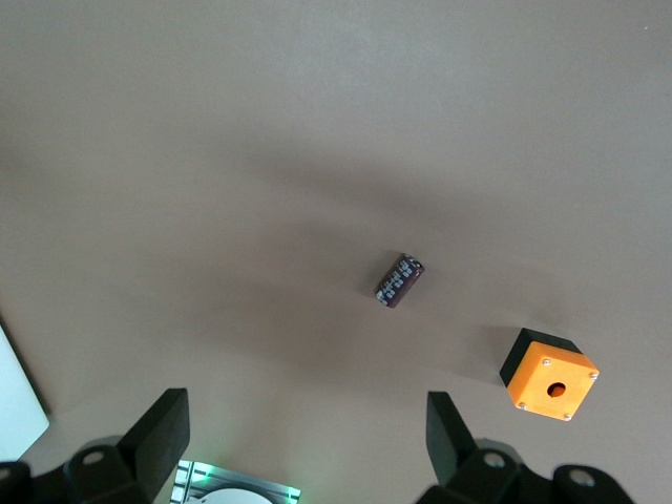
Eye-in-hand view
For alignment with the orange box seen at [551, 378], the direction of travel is right.
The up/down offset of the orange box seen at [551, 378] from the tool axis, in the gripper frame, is 12.0 cm down.
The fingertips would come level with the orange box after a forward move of 29.0 cm.
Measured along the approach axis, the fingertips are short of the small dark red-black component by 30.9 cm.
